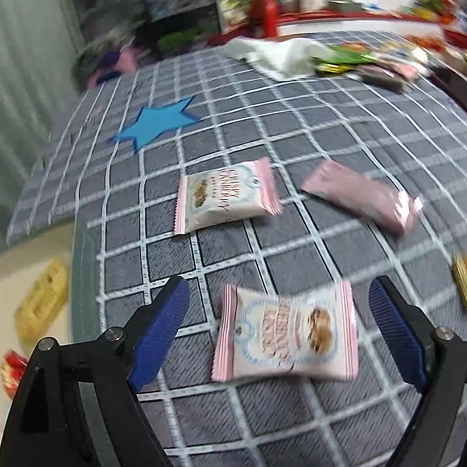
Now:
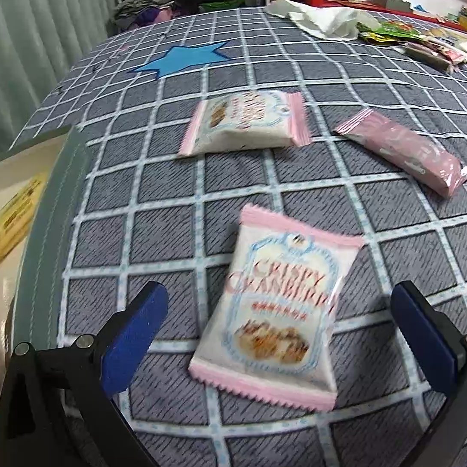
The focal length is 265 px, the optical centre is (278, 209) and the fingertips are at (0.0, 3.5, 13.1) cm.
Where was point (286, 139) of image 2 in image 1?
[261, 210]
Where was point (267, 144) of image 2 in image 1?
[246, 215]
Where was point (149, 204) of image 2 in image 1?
[161, 282]
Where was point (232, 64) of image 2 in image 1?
[202, 129]
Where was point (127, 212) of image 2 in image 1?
[143, 290]
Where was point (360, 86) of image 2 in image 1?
[320, 133]
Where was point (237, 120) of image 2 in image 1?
[218, 199]
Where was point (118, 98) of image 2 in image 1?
[104, 175]
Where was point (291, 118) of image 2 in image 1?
[262, 188]
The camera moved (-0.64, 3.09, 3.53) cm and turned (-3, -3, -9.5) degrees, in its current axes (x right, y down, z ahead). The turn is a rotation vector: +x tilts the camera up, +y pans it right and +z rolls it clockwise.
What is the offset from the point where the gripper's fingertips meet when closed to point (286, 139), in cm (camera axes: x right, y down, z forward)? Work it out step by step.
Match in image 1: (261, 210)
Lens distortion: small
Without the rotation = (261, 210) rotated by (3, 3, 9.5) degrees = (276, 195)
Disparity in y = 195 - 139 = 56 px
Pixels from centre = 195 - 209 = -14 px
Depth = (focal length * move down - pixels from centre * move ahead) / disparity = (265 * 3.09 - (-14) * 3.53) / 56 = (818.85 - (-49.42)) / 56 = 868.27 / 56 = 15.5 cm
Right of the camera = (x - centre x) * depth / focal length = (286 - 278) * 15.5 / 265 = 0.5 cm
Down from the camera = (y - centre y) * depth / focal length = (139 - 209) * 15.5 / 265 = -4.1 cm
Offset = (right, down, depth) - fingertips = (0.5, -4.1, 15.5) - (0.0, 3.5, 13.1) = (0.5, -7.6, 2.4) cm
If I closed now, would that point be between the fingertips? no
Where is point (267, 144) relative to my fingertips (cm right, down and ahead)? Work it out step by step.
Match in image 1: (246, 215)
Lens distortion: small
Without the rotation = (246, 215) rotated by (3, 3, 9.5) degrees = (261, 197)
Disparity in y = 197 - 144 = 53 px
Pixels from centre = 197 - 209 = -12 px
Depth = (focal length * move down - pixels from centre * move ahead) / disparity = (265 * 3.09 - (-12) * 3.53) / 53 = (818.85 - (-42.36)) / 53 = 861.21 / 53 = 16.2 cm
Right of the camera = (x - centre x) * depth / focal length = (267 - 278) * 16.2 / 265 = -0.7 cm
Down from the camera = (y - centre y) * depth / focal length = (144 - 209) * 16.2 / 265 = -4.0 cm
Offset = (right, down, depth) - fingertips = (-0.7, -4.0, 16.2) - (0.0, 3.5, 13.1) = (-0.7, -7.5, 3.1) cm
If I closed now, would that point be between the fingertips? no
